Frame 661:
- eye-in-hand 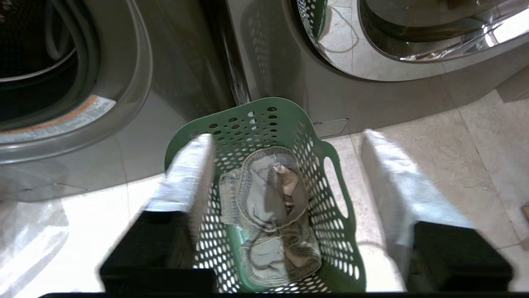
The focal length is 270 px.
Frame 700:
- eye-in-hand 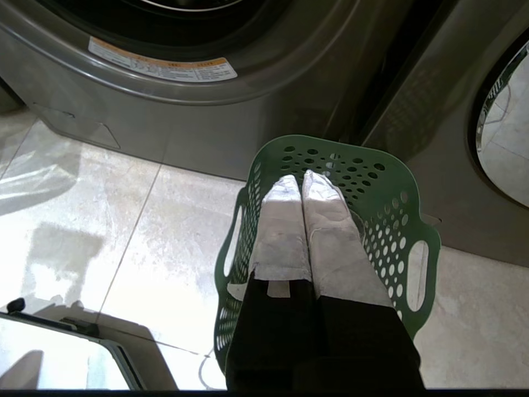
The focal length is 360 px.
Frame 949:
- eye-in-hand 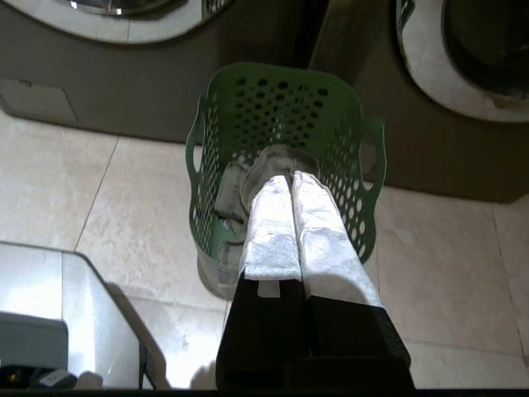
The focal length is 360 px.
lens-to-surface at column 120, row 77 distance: 74 cm
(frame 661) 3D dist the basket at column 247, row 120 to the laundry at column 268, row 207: 25 cm
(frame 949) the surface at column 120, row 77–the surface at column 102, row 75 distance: 4 cm
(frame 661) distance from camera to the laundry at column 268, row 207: 69 cm
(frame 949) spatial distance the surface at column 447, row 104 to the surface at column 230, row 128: 43 cm
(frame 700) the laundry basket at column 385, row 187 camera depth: 66 cm
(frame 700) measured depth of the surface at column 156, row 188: 88 cm
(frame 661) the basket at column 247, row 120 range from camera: 56 cm
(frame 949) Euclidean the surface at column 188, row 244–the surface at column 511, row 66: 72 cm
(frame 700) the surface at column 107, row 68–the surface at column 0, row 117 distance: 50 cm
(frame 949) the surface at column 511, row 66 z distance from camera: 62 cm
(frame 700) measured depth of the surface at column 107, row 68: 61 cm
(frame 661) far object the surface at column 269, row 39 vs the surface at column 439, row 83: The surface at column 439, row 83
